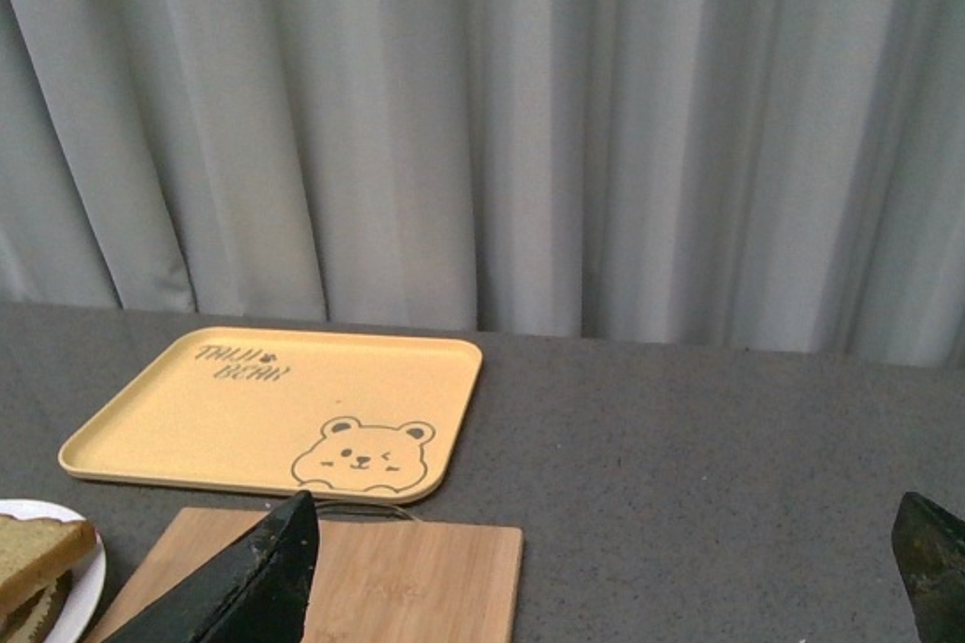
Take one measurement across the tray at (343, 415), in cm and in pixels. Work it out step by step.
Physical size ≈ 31.1 cm
Edge pixels: (107, 404), (461, 423)
Size in the image = √((461 - 107)² + (423 - 404)²) = 355 px
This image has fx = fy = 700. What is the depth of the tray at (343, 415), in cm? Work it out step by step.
Depth = focal length × physical size / size in the image = 700 × 31.1 / 355 = 61.3 cm
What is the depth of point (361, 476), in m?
0.534
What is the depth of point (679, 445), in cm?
57.0
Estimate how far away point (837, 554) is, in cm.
46.9
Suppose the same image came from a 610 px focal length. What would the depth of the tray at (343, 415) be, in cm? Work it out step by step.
Depth = focal length × physical size / size in the image = 610 × 31.1 / 355 = 53.4 cm
